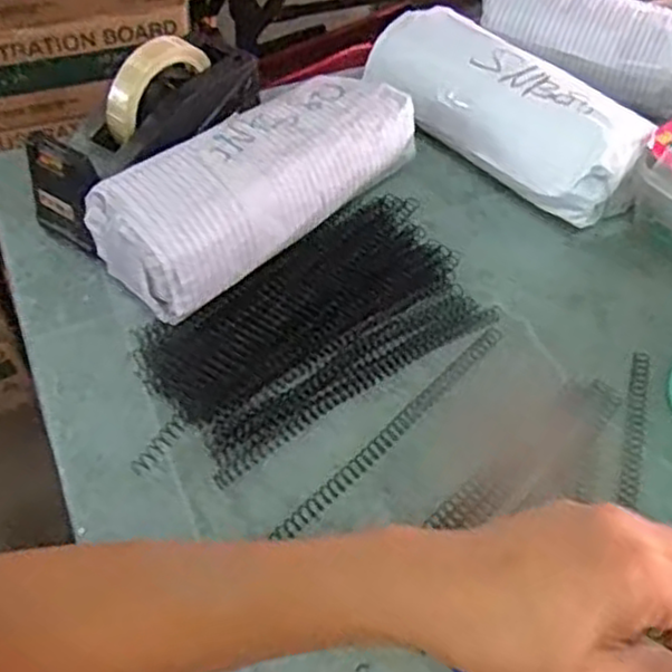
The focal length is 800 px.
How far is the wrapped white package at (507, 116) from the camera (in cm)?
70.9
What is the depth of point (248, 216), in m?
0.598
